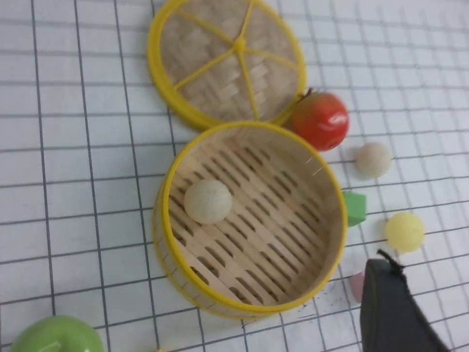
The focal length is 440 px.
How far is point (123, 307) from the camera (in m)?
0.46
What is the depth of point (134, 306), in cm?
46.5
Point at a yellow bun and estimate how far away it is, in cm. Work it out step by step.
Position in the image: (404, 229)
Opposite edges: (405, 211), (405, 252)
Apparent size = 252 - 211 = 41 px
Actual size ≈ 5.2 cm
Depth = focal length * actual size / apparent size = 440 * 5.2 / 41 = 55.8 cm
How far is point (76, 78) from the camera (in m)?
0.51
